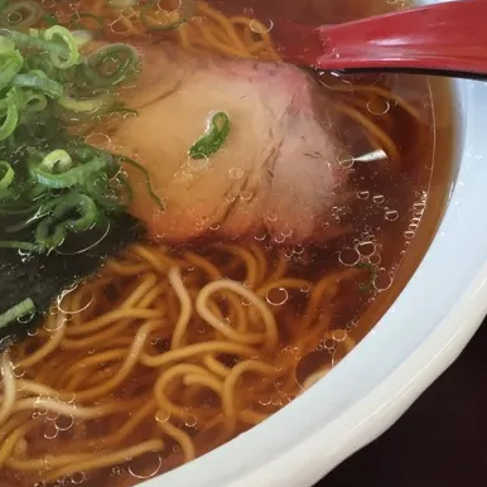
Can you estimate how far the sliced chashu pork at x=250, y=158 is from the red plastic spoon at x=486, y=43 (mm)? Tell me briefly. Just about 75 mm.
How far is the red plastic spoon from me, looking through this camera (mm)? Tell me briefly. About 232 mm.
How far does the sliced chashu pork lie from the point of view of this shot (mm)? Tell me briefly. The camera is 283 mm from the sliced chashu pork.
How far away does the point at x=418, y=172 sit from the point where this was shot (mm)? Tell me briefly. I'd say 270 mm.
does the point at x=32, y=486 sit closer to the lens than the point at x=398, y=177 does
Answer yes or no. yes
